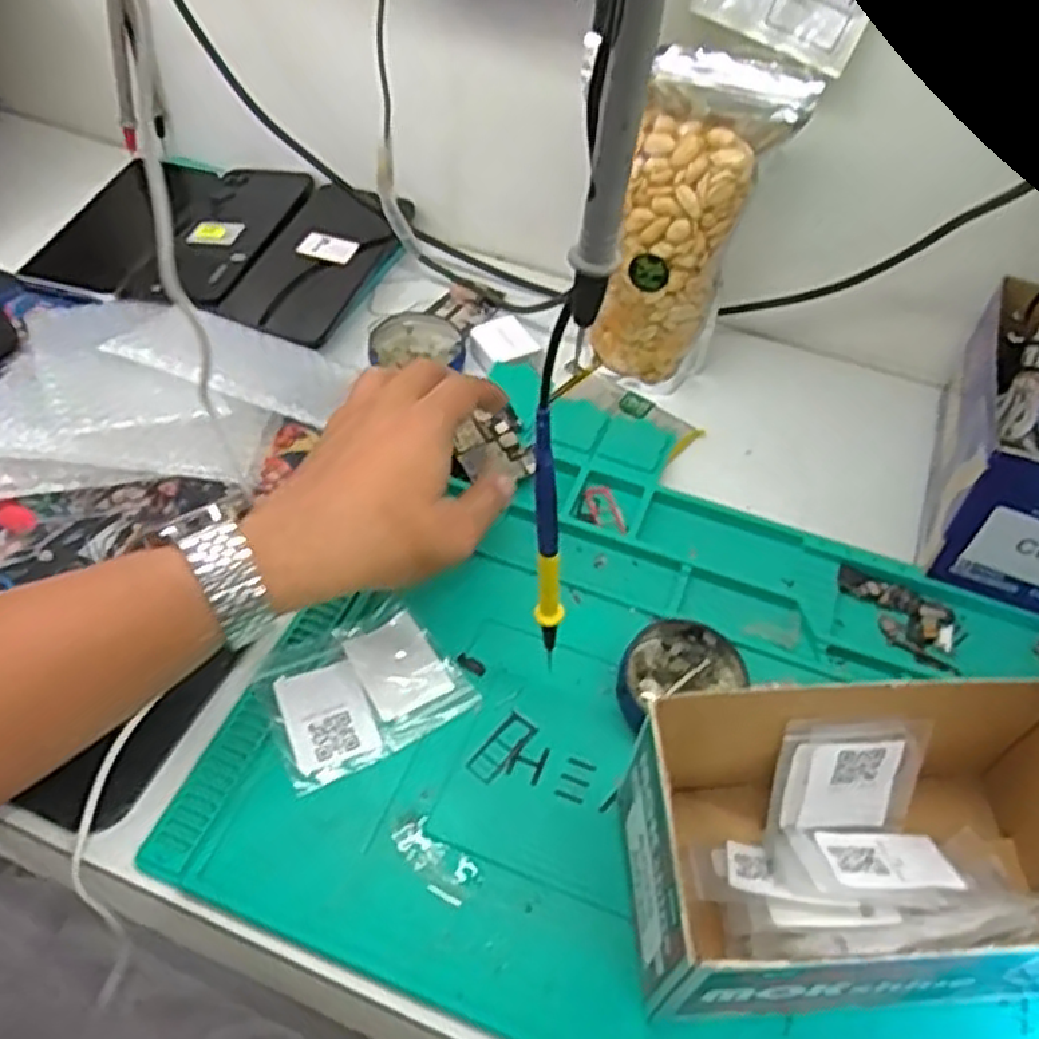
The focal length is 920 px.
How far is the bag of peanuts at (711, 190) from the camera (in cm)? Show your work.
Edge pixels: (756, 57), (607, 370)
Physical size ≈ 20.5 cm
Apparent size = √((756 - 607)² + (370 - 57)²) = 347 px
Distance = focal length × physical size / apparent size = 920 × 20.5 / 347 = 54.4 cm
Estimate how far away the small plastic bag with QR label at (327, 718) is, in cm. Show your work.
Edge pixels: (302, 671), (334, 782)
Physical size ≈ 5.5 cm
Apparent size = √((334 - 302)² + (782 - 671)²) = 116 px
Distance = focal length × physical size / apparent size = 920 × 5.5 / 116 = 43.6 cm
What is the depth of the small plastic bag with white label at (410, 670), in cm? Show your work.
Edge pixels: (381, 623), (437, 729)
Physical size ≈ 5.9 cm
Apparent size = √((437 - 381)² + (729 - 623)²) = 120 px
Distance = focal length × physical size / apparent size = 920 × 5.9 / 120 = 45.2 cm
